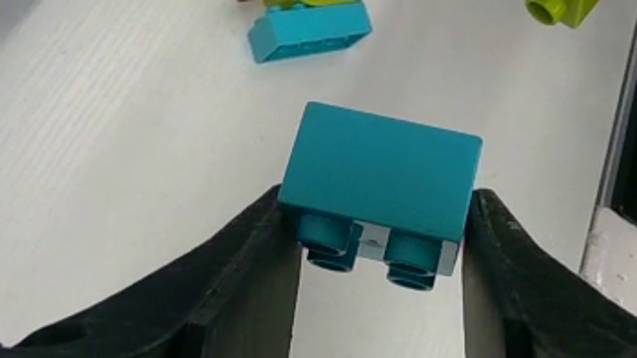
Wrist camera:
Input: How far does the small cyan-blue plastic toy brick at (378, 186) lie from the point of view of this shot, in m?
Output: Around 0.118 m.
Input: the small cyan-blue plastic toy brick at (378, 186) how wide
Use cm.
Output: Around 3.1 cm.
